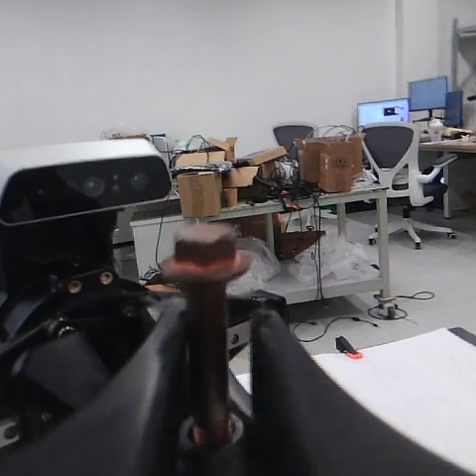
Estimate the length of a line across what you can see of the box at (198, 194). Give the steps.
Actual size ~ 19.8 cm
Edge pixels: (180, 195), (222, 193)
Apparent size = sqrt((222 - 180)**2 + (195 - 193)**2) = 42 px
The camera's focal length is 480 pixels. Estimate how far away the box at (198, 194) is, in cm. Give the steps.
Depth = focal length * actual size / apparent size = 480 * 19.8 / 42 = 226.3 cm
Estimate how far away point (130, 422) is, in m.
0.076
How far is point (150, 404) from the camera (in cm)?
8.1
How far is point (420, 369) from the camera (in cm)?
67.4
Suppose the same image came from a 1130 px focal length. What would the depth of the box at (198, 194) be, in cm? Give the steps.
Depth = focal length * actual size / apparent size = 1130 * 19.8 / 42 = 532.7 cm
